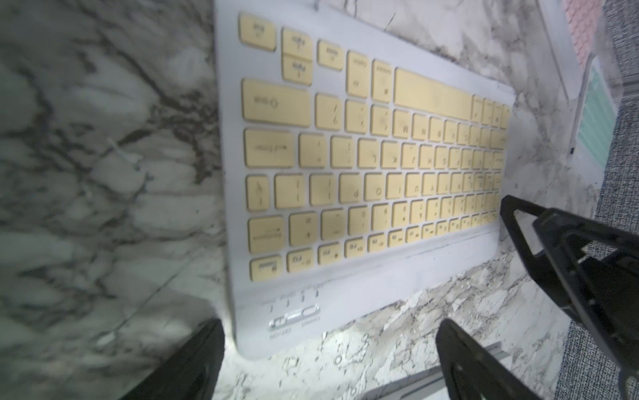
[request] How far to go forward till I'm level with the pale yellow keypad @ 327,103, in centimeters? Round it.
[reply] 5 centimeters or so.
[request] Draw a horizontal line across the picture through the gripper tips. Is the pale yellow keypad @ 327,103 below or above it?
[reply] In the picture, the pale yellow keypad @ 327,103 is above the gripper tips.
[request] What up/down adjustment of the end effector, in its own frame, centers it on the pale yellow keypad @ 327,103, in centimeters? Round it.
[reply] Move 8 centimeters up.
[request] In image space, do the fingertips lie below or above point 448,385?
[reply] In the image, the fingertips are above point 448,385.
